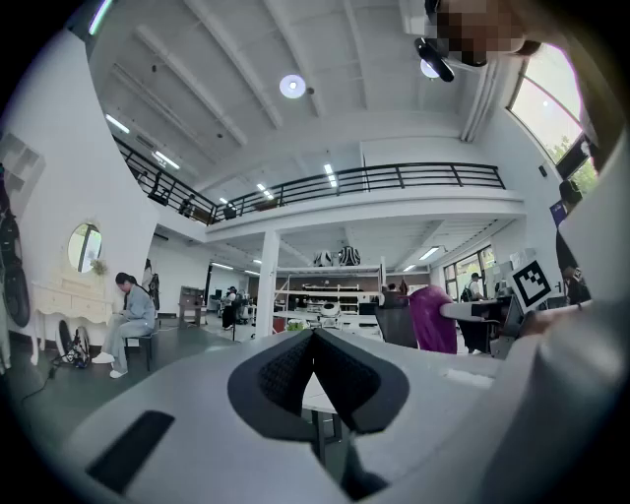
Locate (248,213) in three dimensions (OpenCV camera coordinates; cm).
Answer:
(-174.3, -110.4, 377.2)

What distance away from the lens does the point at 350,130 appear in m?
3.146

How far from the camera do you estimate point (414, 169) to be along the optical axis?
2466 mm

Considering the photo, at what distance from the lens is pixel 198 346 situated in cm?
222.7

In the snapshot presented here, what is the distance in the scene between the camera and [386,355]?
63mm

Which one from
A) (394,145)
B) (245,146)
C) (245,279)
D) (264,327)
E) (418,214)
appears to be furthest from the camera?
(245,279)

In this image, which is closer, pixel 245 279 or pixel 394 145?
pixel 394 145

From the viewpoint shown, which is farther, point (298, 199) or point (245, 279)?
point (245, 279)

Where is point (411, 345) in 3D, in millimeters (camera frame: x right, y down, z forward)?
(952, 880, 1133)

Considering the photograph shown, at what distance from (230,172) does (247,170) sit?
778 millimetres

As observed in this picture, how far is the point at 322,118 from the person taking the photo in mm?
3382

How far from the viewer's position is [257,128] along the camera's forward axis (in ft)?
12.349

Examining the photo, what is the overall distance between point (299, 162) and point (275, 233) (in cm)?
243.2

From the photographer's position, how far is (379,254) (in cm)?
449.1

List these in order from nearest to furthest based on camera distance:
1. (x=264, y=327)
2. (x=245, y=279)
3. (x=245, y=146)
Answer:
(x=264, y=327) < (x=245, y=146) < (x=245, y=279)

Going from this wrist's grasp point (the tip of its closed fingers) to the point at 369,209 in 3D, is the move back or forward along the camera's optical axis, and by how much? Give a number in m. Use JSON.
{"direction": "forward", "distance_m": 2.248}

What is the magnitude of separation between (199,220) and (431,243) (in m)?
6.695

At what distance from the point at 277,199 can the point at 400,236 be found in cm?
316.2

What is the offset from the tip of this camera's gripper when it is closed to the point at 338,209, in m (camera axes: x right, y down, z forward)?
(0.446, -0.849, 2.453)

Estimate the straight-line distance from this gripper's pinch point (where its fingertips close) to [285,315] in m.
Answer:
2.784

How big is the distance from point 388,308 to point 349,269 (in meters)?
1.109

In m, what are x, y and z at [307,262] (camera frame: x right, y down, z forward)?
(-0.191, 0.327, 5.486)

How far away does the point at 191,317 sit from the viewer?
3.843 m

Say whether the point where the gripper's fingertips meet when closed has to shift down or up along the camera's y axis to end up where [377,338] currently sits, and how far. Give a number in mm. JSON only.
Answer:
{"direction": "down", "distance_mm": 1385}

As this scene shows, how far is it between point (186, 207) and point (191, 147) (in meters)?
2.699

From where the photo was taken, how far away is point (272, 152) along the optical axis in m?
3.853

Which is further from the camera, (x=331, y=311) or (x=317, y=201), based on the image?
(x=317, y=201)
